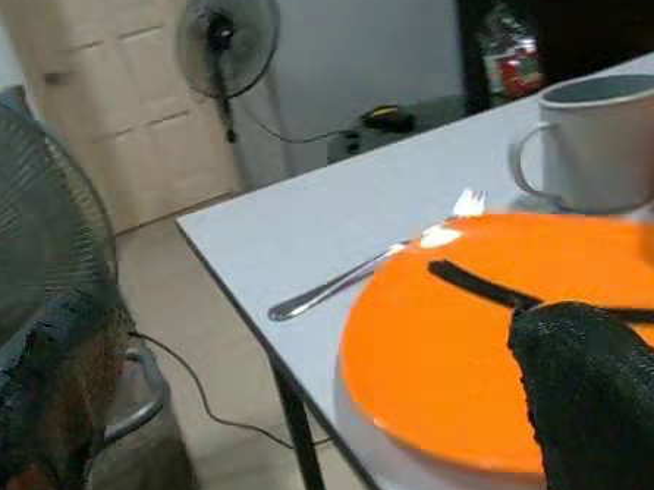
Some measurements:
Prompt: Calculate the distance from the surface at <367, 433> to the surface at <452, 222>. In mm, please. Digits only.
Response: 189

Prompt: Calculate the distance from the surface at <490, 279> to the surface at <330, 366>. In mm, please. Digits only.
Response: 112

Prompt: Calculate the distance from the surface at <63, 197> to the surface at <32, 169>. In mm, please. Digits only.
Response: 43

Prompt: Given the surface at <367, 433> and the surface at <330, 366>, return the one closer to the camera.
Response: surface at <367, 433>

Prompt: Is it the surface at <406, 439> or the surface at <32, 169> that's closer to the camera?
Response: surface at <406, 439>

Prompt: Which one is closer to the lens, the surface at <63, 197> or the surface at <490, 279>, in this image?
Response: surface at <490, 279>

Prompt: Quick one: depth of the surface at <452, 222>? In mm, please. Digits only.
Response: 418

